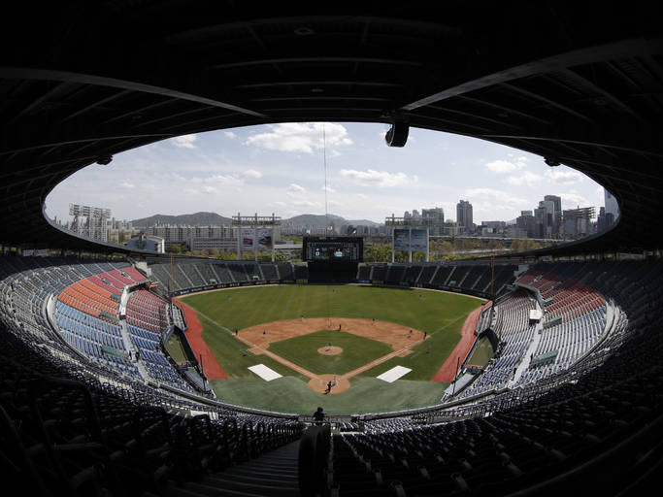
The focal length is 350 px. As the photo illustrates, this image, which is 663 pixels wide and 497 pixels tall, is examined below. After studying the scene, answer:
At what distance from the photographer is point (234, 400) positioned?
2342 cm

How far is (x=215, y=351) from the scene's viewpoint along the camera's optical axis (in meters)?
32.4

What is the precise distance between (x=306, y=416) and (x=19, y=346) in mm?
14900

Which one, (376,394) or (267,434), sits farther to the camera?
(376,394)

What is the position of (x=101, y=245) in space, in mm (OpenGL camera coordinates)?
(-31735, 464, -46617)

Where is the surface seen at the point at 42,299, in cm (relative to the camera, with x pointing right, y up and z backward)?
(-2466, -434, -2867)

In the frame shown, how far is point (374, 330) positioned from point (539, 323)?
16.4 m

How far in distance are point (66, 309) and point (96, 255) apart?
3859 cm

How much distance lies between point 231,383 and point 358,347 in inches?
521

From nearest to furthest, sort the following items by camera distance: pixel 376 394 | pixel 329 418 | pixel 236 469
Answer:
pixel 236 469
pixel 329 418
pixel 376 394

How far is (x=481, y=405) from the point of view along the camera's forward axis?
18975mm

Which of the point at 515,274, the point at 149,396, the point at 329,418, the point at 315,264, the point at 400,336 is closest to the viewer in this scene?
the point at 149,396

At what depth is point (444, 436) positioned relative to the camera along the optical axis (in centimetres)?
1076

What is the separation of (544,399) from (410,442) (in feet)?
25.3

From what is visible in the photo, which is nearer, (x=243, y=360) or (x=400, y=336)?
(x=243, y=360)

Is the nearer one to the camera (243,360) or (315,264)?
(243,360)

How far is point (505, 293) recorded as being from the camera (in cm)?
5295

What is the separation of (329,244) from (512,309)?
117ft

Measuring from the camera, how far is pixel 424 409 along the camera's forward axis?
71.1 ft

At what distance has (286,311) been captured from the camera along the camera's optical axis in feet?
161

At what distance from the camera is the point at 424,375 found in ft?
91.4

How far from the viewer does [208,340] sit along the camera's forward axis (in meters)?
35.6

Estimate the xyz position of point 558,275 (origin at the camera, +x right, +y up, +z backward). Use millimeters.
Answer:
(29499, -3478, -45826)
